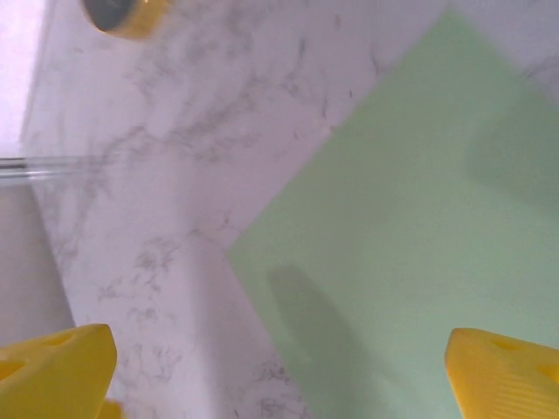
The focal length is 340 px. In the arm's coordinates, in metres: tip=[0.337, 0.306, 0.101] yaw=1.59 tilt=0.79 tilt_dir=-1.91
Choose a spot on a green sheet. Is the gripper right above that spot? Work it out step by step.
Green sheet: pixel (414, 231)
Where the gripper would land: (416, 265)
Error right in the image ≈ -0.003 m
Error up in the image ≈ 0.015 m
Image right, in the arm's axes = (cos(yaw), sin(yaw)) = (cos(1.59), sin(1.59)) = (-0.019, 1.000)
Image up, in the arm's axes = (-sin(yaw), cos(yaw)) = (-1.000, -0.019)
Move = error right × image right + error up × image up = -0.003 × (-0.019, 1.000) + 0.015 × (-1.000, -0.019) = (-0.015, -0.003) m
Goal = tip + move = (0.337, 0.306) + (-0.015, -0.003) = (0.322, 0.303) m
Distance to move = √((-0.015)² + (-0.003)²) = 0.015 m
Lined up (within 0.02 m)? 0.015 < 0.02, so yes
